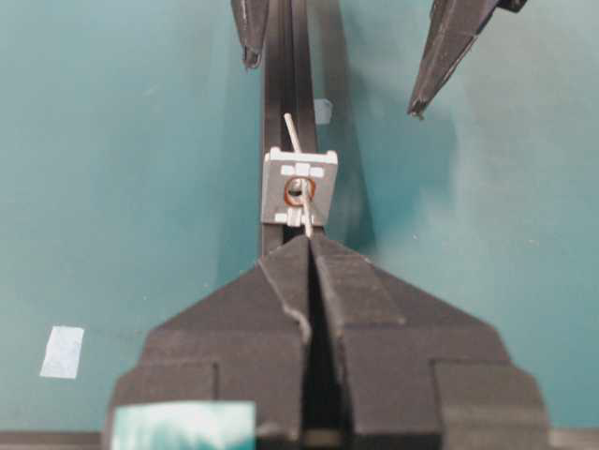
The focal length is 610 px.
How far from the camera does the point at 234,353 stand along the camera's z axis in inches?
3.09

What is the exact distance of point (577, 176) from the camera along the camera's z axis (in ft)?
0.913

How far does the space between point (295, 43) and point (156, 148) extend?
0.072 meters

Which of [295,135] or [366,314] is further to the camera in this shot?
[295,135]

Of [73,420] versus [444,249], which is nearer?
[73,420]

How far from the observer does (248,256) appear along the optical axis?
0.224 metres

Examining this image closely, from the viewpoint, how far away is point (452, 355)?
3.14 inches

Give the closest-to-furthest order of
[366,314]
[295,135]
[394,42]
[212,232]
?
[366,314]
[295,135]
[212,232]
[394,42]

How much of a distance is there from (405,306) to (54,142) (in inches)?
7.84

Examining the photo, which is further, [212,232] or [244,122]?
[244,122]

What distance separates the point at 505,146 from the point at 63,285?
0.667ft

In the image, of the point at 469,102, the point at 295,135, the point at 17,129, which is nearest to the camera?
the point at 295,135

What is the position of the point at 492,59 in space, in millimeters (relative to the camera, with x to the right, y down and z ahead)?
(108, -96, 334)

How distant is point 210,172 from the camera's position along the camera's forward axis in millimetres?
249

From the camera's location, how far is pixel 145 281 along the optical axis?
8.32 inches

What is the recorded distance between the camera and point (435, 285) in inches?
8.93

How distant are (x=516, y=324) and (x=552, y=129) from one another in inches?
4.92

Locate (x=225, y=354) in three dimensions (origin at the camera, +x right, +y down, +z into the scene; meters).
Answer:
(-0.009, 0.016, 0.078)

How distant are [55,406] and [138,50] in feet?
0.603

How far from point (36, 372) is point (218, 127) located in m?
0.130

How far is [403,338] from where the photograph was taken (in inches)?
3.28

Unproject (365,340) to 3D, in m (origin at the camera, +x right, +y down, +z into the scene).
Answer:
(0.010, 0.015, 0.083)

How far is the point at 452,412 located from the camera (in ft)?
0.234
